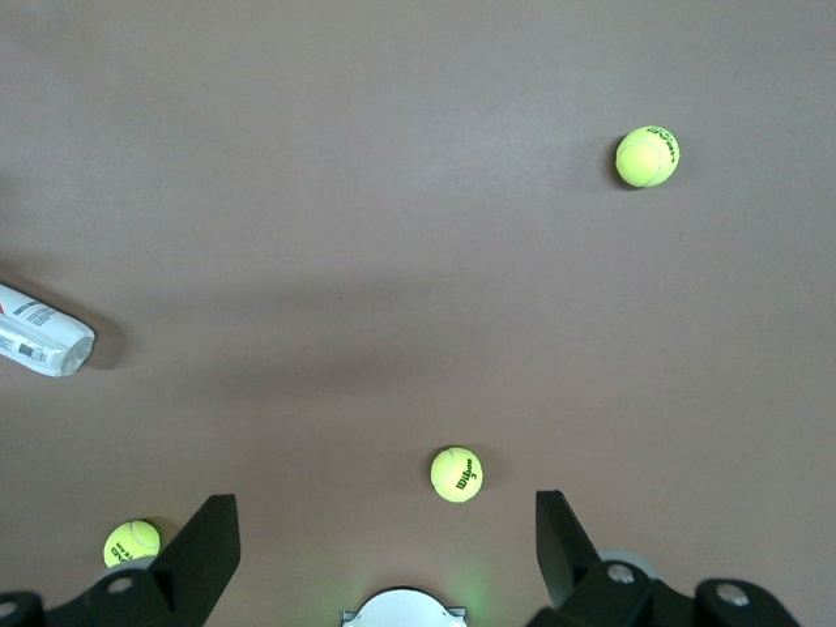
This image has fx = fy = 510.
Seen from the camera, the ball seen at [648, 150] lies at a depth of 55.2 centimeters.
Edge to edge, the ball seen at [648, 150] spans 6.4 centimeters.
